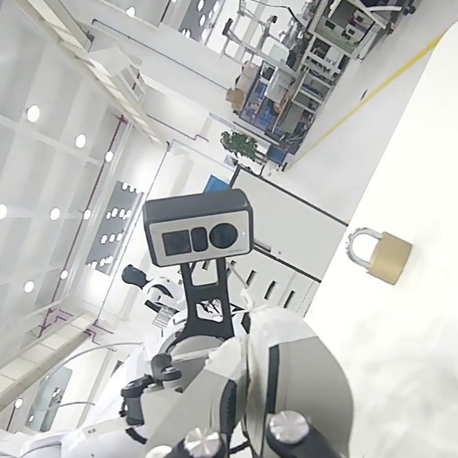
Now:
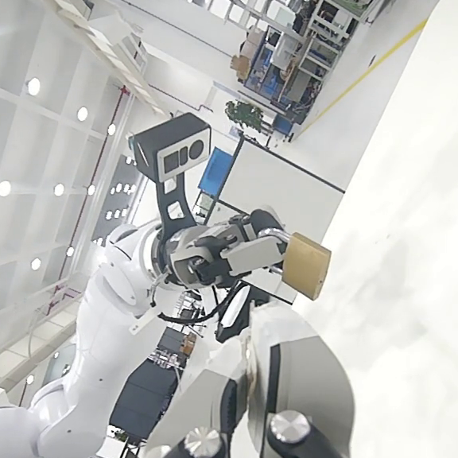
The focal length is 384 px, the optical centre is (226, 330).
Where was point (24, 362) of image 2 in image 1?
[13, 385]
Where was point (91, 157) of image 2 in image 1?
[87, 183]
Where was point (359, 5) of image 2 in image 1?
[350, 43]
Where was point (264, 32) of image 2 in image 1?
[259, 66]
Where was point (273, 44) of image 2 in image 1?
[267, 79]
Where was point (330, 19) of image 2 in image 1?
[322, 55]
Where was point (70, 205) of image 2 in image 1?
[65, 229]
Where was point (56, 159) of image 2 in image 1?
[53, 184]
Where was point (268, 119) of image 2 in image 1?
[262, 149]
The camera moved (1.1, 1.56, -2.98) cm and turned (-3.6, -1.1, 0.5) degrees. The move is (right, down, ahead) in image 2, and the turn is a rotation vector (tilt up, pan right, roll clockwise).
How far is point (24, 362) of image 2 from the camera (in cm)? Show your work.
Same point in image 1: (13, 385)
Lens distortion: too large to triangulate
Estimated depth ≈ 570.4 cm
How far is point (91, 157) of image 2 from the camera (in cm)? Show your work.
Same point in image 1: (87, 183)
Lens distortion: small
With the camera's turn undone = (87, 183) rotated by (3.6, 1.1, -0.5) degrees = (90, 157)
Shift in x = 90 − 91 = -1 px, too small to triangulate
Estimated depth ≈ 591.6 cm
